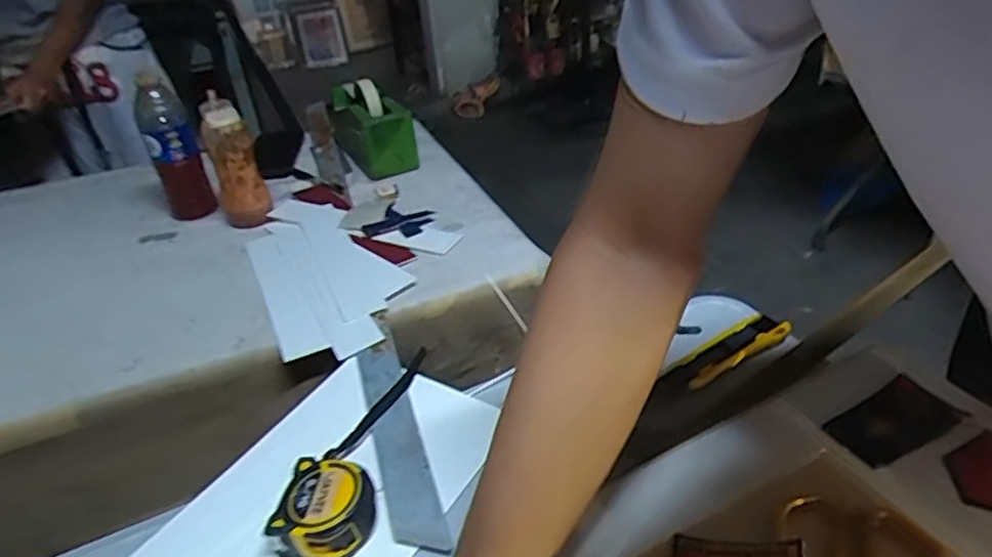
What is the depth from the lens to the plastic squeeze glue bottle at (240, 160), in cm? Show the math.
Edges: (211, 89), (253, 226)
Physical span parallel to the image plane ≈ 18.4 cm
Span in pixels = sqrt((253 - 211)^2 + (226 - 89)^2) = 143 px
Focal length ≈ 670 px
Distance = focal length * physical span / span in pixels = 670 * 18.4 / 143 = 86.2 cm
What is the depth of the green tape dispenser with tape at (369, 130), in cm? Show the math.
Edges: (361, 78), (385, 178)
Physical span parallel to the image plane ≈ 15.7 cm
Span in pixels = sqrt((385 - 361)^2 + (178 - 78)^2) = 103 px
Distance = focal length * physical span / span in pixels = 670 * 15.7 / 103 = 102.1 cm
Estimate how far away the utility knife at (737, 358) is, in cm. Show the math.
Edges: (688, 384), (791, 326)
Physical span parallel to the image plane ≈ 10.6 cm
Span in pixels = sqrt((791 - 688)^2 + (384 - 326)^2) = 118 px
Distance = focal length * physical span / span in pixels = 670 * 10.6 / 118 = 60.2 cm
